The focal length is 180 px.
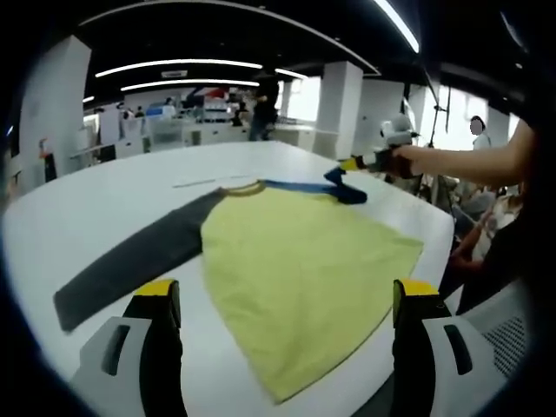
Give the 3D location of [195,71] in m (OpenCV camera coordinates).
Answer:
(-3.081, -4.492, 4.469)

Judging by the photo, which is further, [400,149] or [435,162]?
[400,149]

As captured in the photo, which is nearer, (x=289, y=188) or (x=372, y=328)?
(x=372, y=328)

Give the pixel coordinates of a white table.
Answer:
[104, 200]

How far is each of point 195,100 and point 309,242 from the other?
6.457 metres

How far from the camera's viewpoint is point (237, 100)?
489.8 centimetres

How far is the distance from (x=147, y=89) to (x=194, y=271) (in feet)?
23.309

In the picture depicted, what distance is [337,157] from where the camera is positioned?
173.51 inches

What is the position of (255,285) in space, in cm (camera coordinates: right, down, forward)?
(-3.7, 9.9, 20.8)

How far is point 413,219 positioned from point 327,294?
1.190 feet

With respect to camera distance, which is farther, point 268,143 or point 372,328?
point 268,143

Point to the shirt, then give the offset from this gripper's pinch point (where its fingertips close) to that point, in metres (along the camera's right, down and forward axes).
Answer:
[304,261], offset (0.029, 0.031, 0.131)

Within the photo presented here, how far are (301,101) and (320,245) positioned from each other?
581.0 centimetres

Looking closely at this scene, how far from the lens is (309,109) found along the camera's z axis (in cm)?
492.0

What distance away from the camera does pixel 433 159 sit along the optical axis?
27.3 cm

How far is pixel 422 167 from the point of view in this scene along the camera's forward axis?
0.297m

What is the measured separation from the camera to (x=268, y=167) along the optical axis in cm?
66.1

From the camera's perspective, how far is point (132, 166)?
22.62 inches

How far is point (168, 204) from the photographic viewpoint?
0.351 metres
